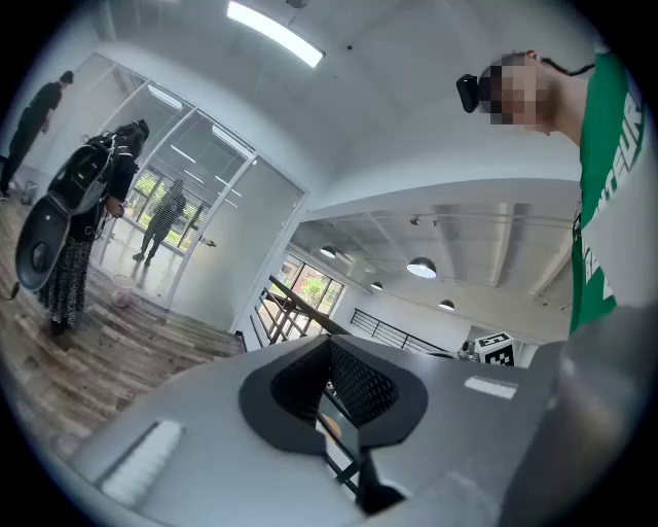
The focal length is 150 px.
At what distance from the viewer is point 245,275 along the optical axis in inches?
75.09

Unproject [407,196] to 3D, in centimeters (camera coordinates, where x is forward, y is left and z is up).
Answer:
(115.0, -65.4, 53.1)

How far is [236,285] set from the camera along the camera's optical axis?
185.4 cm

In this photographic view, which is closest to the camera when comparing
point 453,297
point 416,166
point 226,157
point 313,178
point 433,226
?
point 416,166

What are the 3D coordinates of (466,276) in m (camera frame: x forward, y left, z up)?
(4.259, -4.705, -0.561)

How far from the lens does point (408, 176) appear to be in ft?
3.818

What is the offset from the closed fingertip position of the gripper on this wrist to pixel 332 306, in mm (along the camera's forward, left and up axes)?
(7315, -182, -2223)

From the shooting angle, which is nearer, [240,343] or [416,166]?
[416,166]

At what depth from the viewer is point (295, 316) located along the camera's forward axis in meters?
5.987

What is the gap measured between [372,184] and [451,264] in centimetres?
434.3

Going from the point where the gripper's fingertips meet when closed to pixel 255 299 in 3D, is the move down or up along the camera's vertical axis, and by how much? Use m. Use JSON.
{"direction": "down", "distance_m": 0.480}

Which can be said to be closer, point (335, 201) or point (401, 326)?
point (335, 201)

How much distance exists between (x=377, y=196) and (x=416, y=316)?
617.4cm

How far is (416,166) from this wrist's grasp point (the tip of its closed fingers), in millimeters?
1590

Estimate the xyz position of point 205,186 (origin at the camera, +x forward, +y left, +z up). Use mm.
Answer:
(1446, 1466, 870)

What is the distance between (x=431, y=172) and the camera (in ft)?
3.268

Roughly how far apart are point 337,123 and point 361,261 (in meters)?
3.961

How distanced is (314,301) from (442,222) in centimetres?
566.9

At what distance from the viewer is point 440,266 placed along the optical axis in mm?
4468

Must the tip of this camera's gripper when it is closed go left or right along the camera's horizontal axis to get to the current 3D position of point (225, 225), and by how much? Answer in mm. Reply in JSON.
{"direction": "left", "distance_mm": 1283}

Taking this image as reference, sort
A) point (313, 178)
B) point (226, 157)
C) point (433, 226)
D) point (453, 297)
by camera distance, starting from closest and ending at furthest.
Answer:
point (226, 157), point (313, 178), point (433, 226), point (453, 297)

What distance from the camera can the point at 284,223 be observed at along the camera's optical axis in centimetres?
213.4

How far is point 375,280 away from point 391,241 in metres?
3.144

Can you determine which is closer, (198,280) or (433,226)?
(198,280)

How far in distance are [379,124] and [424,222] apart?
2.341 metres

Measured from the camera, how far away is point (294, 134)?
193.4 centimetres

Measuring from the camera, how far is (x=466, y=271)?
404.8 centimetres
